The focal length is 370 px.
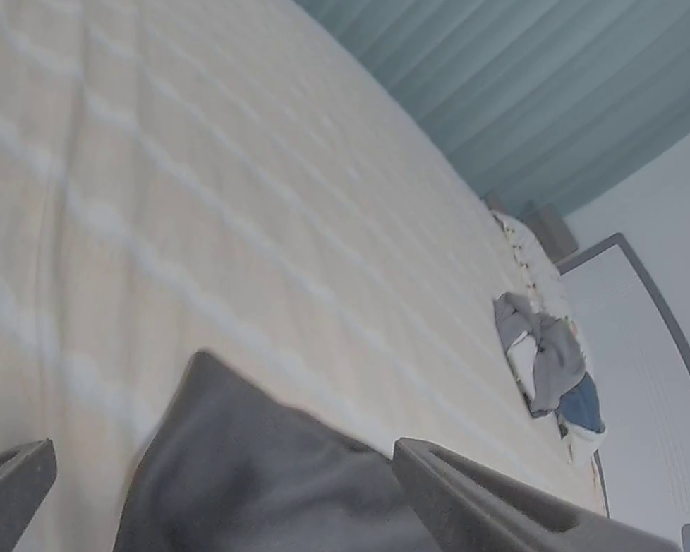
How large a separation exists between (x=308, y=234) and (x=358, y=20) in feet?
4.494

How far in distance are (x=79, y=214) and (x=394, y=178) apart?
53.7cm

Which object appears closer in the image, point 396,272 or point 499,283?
point 396,272

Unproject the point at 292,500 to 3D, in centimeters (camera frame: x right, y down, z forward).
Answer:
(-1.9, 11.0, 16.3)

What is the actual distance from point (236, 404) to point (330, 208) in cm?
24.8

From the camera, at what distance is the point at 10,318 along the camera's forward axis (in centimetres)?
10.3

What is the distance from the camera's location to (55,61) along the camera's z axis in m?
0.169

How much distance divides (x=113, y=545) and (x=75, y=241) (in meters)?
0.137

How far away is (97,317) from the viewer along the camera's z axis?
136 millimetres

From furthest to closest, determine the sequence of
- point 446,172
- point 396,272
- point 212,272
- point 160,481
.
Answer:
1. point 446,172
2. point 396,272
3. point 212,272
4. point 160,481

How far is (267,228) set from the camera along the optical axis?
10.75 inches

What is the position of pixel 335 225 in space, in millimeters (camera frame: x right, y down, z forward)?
(-8, -49, 363)

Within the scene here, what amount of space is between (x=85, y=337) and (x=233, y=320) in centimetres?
8.9

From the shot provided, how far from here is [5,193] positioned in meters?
0.117

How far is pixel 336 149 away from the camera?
0.474 metres

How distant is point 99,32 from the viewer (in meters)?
0.218

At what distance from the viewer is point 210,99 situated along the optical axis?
298 mm

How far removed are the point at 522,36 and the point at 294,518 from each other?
1740mm

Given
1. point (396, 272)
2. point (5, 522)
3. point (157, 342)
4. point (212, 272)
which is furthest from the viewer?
point (396, 272)

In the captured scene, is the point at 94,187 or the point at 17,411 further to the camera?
the point at 94,187

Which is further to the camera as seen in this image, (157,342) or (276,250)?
(276,250)

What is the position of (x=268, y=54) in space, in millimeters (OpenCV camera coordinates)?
(-96, -333, 492)

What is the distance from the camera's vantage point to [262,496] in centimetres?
15.2
